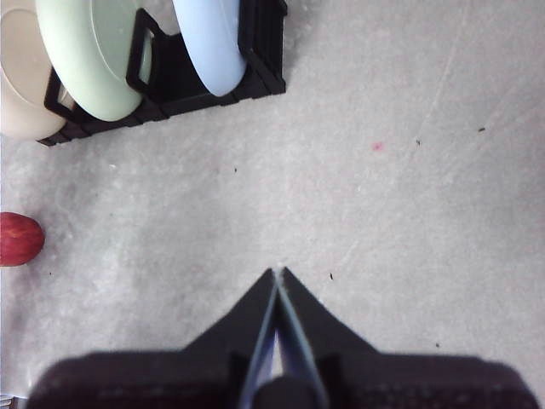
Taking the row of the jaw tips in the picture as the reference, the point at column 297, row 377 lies below it.
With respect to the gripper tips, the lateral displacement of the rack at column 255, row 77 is 0.024 m to the left.
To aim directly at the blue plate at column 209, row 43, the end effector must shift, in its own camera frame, up.
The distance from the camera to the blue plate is 0.328 m.
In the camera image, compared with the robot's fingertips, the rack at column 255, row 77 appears higher.
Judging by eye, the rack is 0.412 m from the camera.
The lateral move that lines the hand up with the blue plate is 0.059 m to the left.
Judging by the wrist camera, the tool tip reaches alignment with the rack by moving up.
